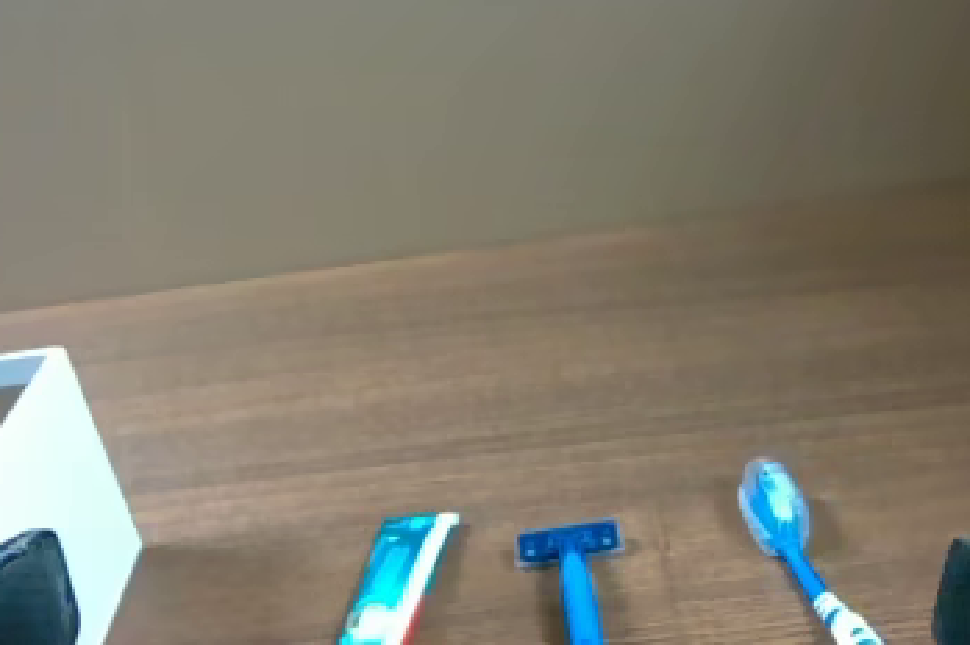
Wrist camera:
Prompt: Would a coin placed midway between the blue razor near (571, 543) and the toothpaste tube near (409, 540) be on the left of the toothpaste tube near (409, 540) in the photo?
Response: no

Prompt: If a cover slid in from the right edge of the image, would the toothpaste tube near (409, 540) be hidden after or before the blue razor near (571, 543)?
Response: after

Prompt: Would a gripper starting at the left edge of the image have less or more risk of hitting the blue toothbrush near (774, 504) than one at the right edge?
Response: less

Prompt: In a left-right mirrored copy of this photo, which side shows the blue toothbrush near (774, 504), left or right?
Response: left

